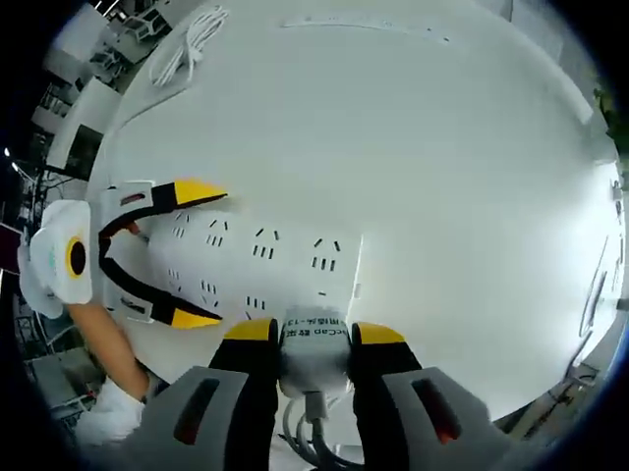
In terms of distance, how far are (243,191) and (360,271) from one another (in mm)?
128

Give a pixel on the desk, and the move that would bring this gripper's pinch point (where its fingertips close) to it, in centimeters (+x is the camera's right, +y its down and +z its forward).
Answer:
(472,177), offset (14.5, -11.2, 3.1)

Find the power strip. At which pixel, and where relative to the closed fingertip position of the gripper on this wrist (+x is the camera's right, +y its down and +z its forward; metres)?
(265, 259), offset (-0.047, -0.036, 0.021)

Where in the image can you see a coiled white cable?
(187, 44)

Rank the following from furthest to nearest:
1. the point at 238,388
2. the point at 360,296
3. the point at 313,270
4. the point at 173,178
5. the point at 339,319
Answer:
the point at 173,178 → the point at 360,296 → the point at 313,270 → the point at 339,319 → the point at 238,388

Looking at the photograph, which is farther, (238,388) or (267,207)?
(267,207)

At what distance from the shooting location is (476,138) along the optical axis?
15.9 centimetres

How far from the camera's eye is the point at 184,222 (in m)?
0.16

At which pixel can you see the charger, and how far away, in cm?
(314, 343), 8.3 cm

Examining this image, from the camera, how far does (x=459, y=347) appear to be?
148 millimetres

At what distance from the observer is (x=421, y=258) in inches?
6.34

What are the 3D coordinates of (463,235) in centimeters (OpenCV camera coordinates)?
(13.6, 0.1, 15.7)

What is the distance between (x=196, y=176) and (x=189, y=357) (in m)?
0.21

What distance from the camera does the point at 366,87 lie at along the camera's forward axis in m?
0.18

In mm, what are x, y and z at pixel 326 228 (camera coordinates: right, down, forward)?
(9, -4, 173)

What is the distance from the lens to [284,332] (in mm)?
94

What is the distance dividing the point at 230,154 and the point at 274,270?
0.13m

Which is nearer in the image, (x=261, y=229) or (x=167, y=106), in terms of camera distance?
(x=261, y=229)

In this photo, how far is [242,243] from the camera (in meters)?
0.15

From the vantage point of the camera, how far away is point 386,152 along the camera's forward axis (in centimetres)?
17.1
